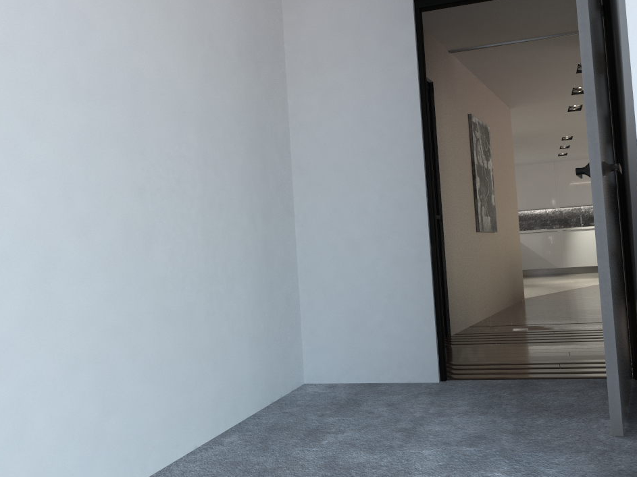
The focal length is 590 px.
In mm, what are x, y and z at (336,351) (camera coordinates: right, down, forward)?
(103, 629, 3316)

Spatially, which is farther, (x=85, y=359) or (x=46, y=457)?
(x=85, y=359)

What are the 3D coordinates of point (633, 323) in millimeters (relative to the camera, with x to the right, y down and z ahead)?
(1553, 422, 2795)

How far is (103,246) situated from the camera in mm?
1959

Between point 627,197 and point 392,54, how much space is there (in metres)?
1.44

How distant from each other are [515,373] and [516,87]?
4.35 meters

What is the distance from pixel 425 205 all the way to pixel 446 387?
0.95 m

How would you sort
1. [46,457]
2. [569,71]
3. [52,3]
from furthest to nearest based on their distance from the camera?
[569,71] → [52,3] → [46,457]

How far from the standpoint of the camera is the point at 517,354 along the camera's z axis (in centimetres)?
371

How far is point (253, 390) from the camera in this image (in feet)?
9.25

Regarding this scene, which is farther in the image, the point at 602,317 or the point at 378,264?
the point at 378,264

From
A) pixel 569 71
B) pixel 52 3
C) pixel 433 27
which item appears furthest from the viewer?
pixel 569 71

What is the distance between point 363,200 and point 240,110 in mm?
829

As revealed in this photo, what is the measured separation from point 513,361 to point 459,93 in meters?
2.92

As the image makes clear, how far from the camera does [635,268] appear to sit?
2441 millimetres

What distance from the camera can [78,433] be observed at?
181cm

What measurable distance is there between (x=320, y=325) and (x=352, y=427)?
0.96 metres

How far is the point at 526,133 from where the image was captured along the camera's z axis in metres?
9.33

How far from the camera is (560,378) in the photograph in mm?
2970

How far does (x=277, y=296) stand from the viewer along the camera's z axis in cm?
313

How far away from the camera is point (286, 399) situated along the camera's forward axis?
3034mm

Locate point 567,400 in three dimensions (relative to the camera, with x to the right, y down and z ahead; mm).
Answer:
(1095, 718, 2539)

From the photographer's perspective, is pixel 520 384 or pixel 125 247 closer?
pixel 125 247
